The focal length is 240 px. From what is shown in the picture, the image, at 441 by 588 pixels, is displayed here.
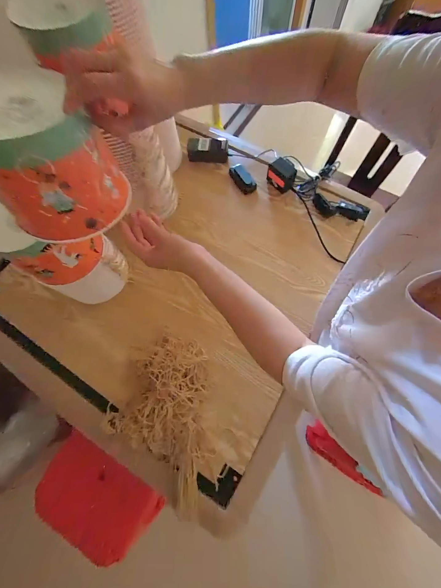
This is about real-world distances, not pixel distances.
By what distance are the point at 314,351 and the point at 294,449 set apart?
20.11 inches

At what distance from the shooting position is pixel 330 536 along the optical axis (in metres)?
0.538

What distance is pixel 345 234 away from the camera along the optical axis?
0.684 m

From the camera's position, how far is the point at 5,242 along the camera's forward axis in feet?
1.279

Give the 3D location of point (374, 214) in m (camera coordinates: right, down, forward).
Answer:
(0.470, -0.247, 0.700)

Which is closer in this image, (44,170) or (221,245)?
(44,170)

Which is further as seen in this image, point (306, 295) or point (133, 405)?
point (306, 295)

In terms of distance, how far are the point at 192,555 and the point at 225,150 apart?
99.9 cm

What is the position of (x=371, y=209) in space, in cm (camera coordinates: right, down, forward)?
(46.0, -26.2, 70.0)

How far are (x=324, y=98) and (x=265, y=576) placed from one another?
31.25 inches

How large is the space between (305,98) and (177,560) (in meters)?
0.810

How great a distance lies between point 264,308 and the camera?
37.3 centimetres

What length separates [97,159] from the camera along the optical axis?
10.87 inches

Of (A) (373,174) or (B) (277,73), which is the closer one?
(B) (277,73)

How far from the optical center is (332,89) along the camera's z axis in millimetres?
299

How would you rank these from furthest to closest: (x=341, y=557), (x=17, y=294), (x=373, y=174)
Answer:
(x=373, y=174) > (x=17, y=294) > (x=341, y=557)

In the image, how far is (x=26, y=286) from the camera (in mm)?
659

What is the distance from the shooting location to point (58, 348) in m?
0.614

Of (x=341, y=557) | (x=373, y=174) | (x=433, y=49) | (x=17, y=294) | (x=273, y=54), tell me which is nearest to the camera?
(x=433, y=49)

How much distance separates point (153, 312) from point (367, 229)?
677 mm

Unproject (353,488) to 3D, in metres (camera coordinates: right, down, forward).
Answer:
(0.316, 0.455, 0.610)

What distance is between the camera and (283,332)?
371 mm

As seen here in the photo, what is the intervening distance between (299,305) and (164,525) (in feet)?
1.855
